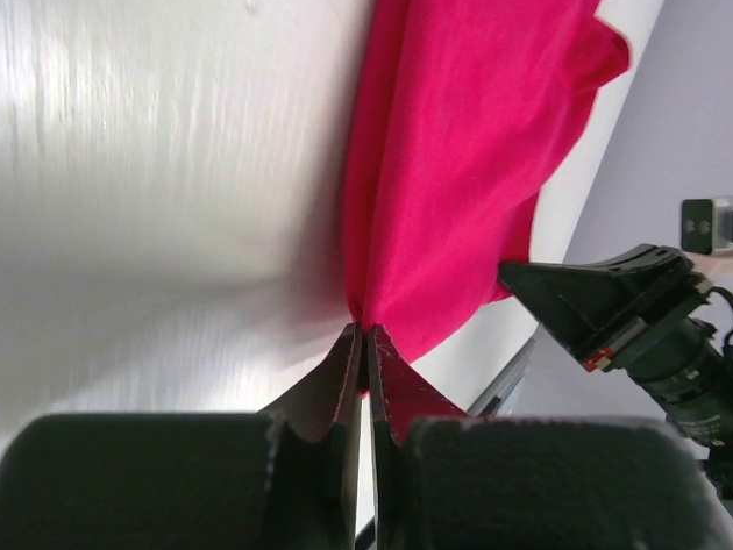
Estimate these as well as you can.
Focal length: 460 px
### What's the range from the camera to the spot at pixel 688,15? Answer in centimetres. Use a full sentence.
The spot at pixel 688,15 has a depth from the camera of 62.6 centimeters.

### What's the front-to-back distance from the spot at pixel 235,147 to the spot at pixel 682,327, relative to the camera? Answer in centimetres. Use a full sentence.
From the camera, the spot at pixel 682,327 is more distant than the spot at pixel 235,147 by 20.6 centimeters.

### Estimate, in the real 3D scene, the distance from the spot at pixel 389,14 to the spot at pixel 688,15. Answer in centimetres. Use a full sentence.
As the crow flies, the spot at pixel 389,14 to the spot at pixel 688,15 is 70.2 centimeters.

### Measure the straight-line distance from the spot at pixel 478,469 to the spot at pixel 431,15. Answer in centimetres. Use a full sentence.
Measured in 3D, the distance from the spot at pixel 478,469 to the spot at pixel 431,15 is 13.6 centimeters.

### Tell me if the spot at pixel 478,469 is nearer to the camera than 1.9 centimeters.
no

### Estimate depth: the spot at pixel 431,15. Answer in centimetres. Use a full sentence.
Measured from the camera, the spot at pixel 431,15 is 13.5 centimeters away.

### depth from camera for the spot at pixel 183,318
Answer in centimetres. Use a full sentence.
The range from the camera to the spot at pixel 183,318 is 11.4 centimeters.

